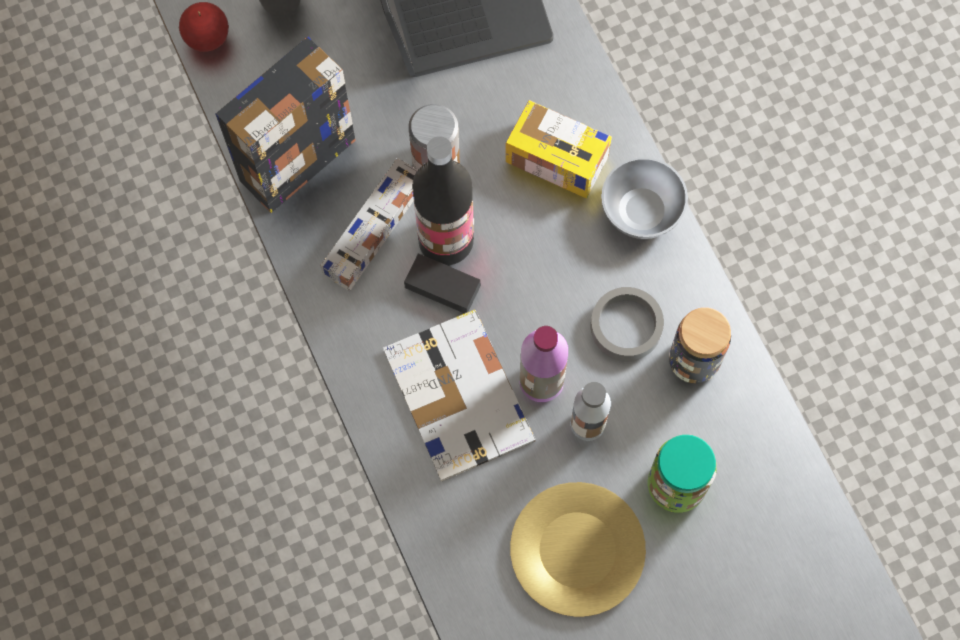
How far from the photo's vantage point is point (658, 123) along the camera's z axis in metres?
3.26

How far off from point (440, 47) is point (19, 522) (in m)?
1.28

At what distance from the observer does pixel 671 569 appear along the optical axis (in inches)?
83.38

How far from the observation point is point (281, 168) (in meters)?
2.19

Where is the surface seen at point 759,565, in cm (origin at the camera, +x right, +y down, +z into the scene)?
(35.8, 31.5, 211.9)

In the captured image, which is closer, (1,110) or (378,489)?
(378,489)

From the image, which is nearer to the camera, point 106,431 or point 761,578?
point 761,578

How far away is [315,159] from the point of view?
2.26 metres

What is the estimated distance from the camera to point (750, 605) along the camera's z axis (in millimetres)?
2102

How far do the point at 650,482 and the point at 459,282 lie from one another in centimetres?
37.1

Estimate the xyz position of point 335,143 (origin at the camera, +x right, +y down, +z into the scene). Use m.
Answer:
(-0.198, -0.242, 2.267)

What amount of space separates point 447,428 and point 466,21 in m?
0.60

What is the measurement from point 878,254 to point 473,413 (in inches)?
50.51

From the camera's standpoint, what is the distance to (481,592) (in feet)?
6.92

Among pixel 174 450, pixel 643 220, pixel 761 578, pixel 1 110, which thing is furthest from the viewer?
pixel 1 110

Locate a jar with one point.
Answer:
(682,473)

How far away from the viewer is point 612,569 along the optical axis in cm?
211.3

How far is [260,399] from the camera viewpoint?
3085mm
